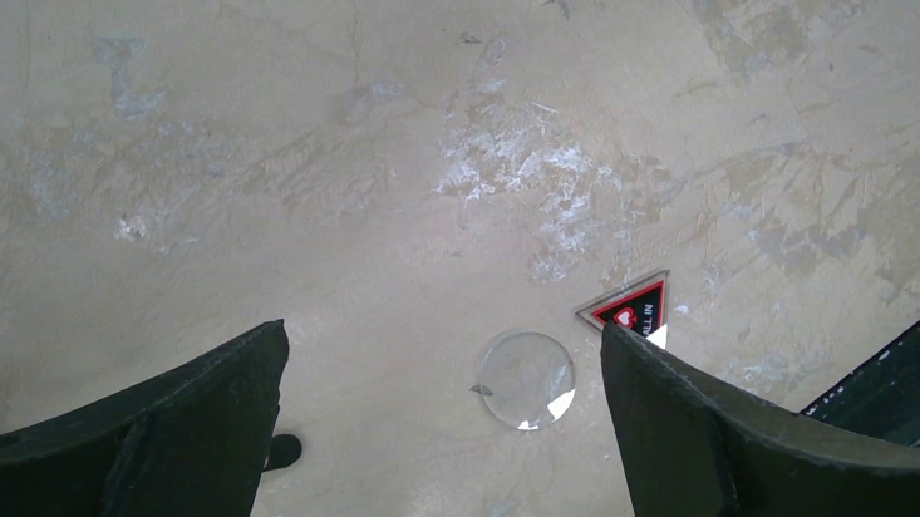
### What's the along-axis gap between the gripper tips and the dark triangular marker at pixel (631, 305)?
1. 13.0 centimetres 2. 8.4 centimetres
1. 13.0 centimetres

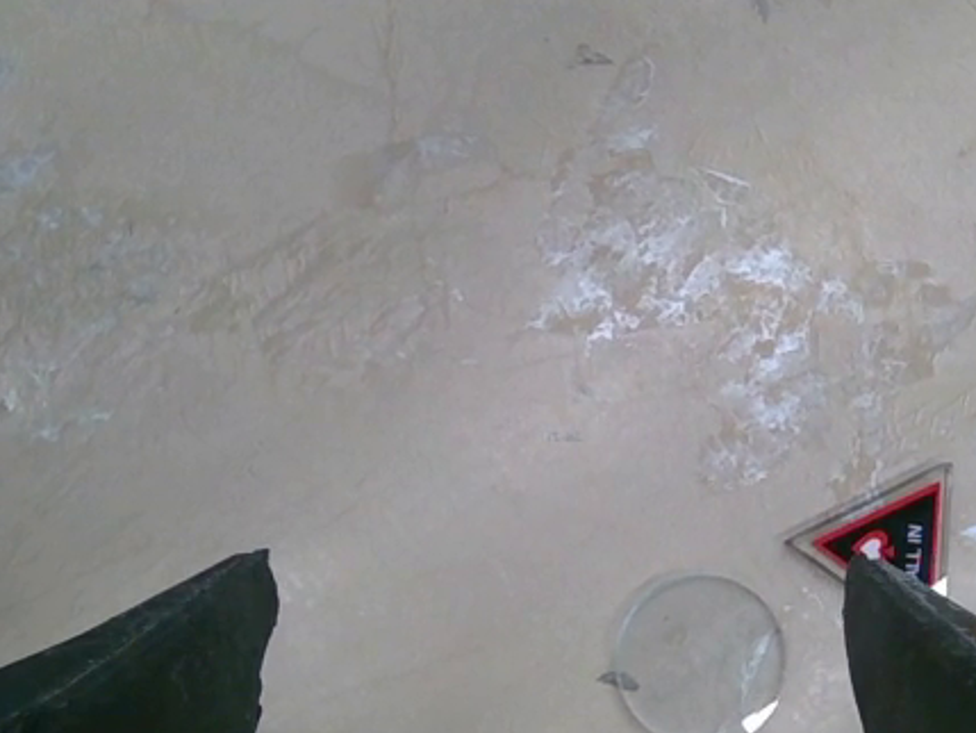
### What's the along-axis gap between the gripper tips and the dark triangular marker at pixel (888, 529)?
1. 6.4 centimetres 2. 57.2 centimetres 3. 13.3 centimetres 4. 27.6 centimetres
3. 13.3 centimetres

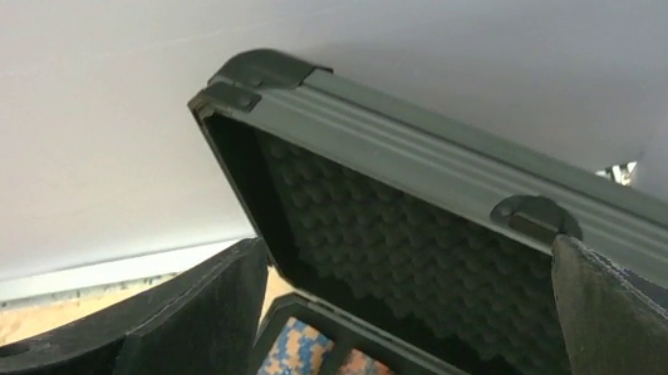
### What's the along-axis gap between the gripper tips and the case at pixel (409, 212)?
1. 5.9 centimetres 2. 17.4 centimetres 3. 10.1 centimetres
3. 10.1 centimetres

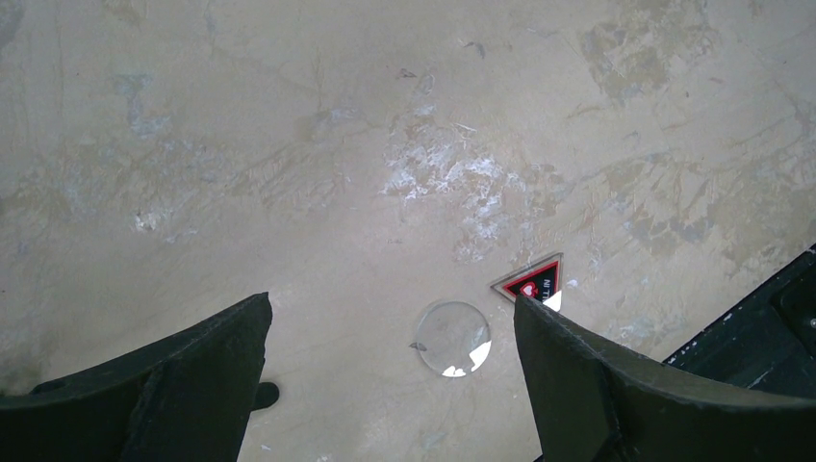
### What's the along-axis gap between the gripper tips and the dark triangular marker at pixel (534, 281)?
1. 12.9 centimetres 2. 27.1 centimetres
1. 12.9 centimetres

